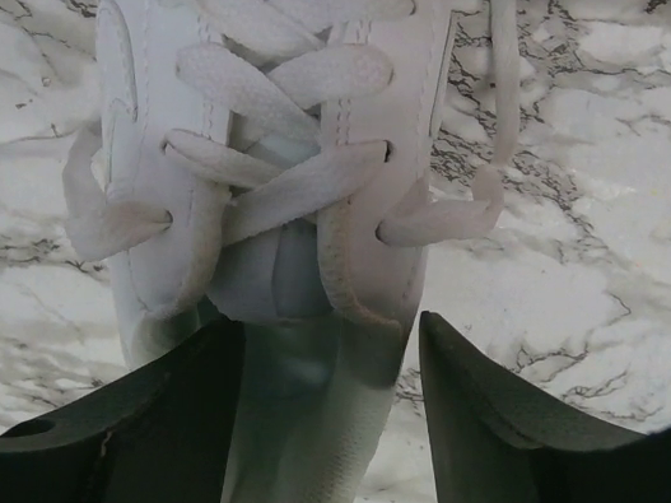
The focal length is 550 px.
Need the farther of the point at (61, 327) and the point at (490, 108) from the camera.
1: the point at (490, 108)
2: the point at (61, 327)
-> 2
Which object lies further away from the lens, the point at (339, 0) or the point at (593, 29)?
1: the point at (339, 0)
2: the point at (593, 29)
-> 2
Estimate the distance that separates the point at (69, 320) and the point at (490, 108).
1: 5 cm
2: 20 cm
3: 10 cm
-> 2
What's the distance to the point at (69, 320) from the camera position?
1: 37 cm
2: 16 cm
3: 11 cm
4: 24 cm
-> 4
